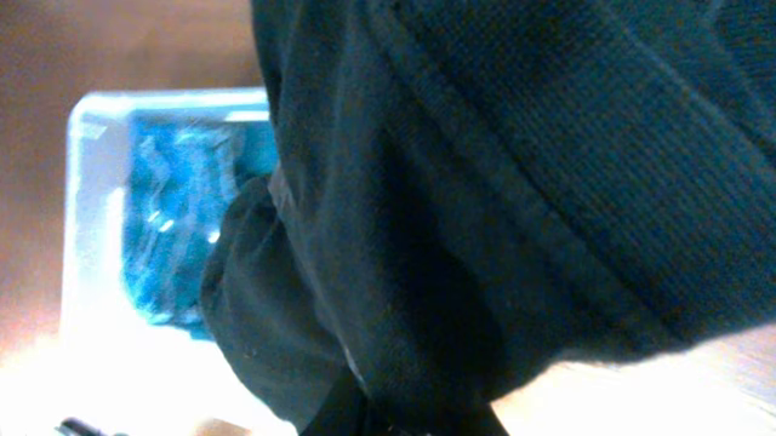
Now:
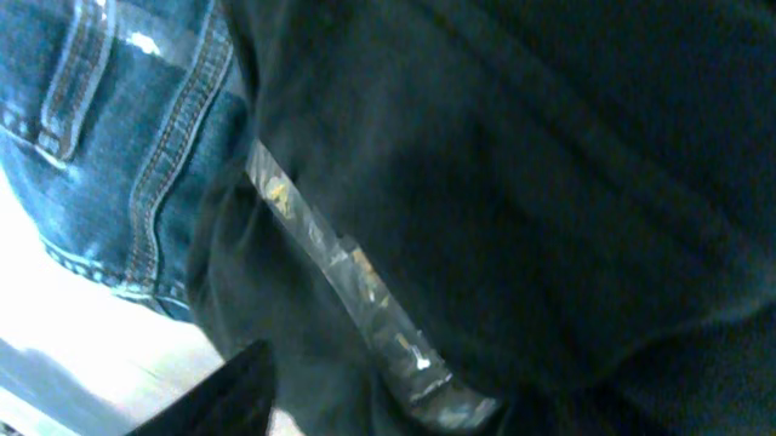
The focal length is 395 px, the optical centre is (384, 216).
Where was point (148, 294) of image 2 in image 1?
[170, 316]
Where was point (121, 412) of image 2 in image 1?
out of view
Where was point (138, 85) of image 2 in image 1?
[165, 238]
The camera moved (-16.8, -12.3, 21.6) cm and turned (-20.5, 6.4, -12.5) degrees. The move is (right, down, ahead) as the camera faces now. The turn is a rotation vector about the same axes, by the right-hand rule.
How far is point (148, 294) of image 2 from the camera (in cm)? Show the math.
In image 1: (170, 316)
Lens distortion: small
With the camera's turn undone = (170, 316) rotated by (20.5, -6.4, 12.5) degrees = (108, 118)
Disparity in y = 118 - 294 = -176 px
Pixels from centre = 118 - 216 = -98 px
Depth = (focal length × move down - pixels from centre × move ahead) / disparity = (395 × (-12.3) - (-98) × 21.6) / (-176) = (-4858.5 - (-2116.8)) / (-176) = -2741.7 / (-176) = 15.6 cm
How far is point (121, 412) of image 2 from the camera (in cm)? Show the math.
In image 1: out of view, so can't triangulate
Depth by eye ≈ 36.0 cm
